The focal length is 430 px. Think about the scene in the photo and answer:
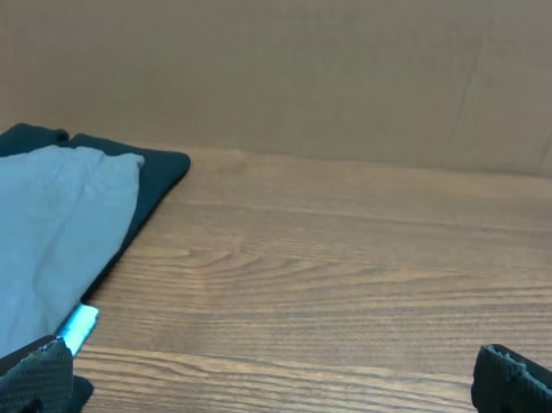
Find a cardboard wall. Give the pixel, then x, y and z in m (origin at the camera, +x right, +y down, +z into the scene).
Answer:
(312, 65), at (0.047, -0.183, 0.552)

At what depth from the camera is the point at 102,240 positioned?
356 millimetres

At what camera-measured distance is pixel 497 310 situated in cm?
36.1

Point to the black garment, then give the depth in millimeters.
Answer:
(150,183), 469 millimeters

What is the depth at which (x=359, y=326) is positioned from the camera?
0.33 metres

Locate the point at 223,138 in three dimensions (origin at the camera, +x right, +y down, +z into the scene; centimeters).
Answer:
(-7.6, -9.8, 61.5)

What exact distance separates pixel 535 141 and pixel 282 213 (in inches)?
15.56

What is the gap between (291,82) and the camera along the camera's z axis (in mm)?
565

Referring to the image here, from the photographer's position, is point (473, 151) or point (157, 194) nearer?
point (157, 194)

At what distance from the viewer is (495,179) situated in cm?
60.2

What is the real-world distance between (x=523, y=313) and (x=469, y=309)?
0.157ft

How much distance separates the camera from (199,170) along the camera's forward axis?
1.829ft

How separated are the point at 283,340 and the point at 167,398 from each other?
0.302 feet

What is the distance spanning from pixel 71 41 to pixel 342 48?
351 mm

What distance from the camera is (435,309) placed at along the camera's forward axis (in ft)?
1.17

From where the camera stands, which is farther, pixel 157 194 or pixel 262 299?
pixel 157 194

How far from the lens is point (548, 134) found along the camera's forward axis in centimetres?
59.3

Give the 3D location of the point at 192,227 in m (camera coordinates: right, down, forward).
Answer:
(-0.086, 0.022, 0.439)

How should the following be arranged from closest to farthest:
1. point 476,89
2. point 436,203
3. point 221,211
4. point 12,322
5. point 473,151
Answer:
point 12,322
point 221,211
point 436,203
point 476,89
point 473,151
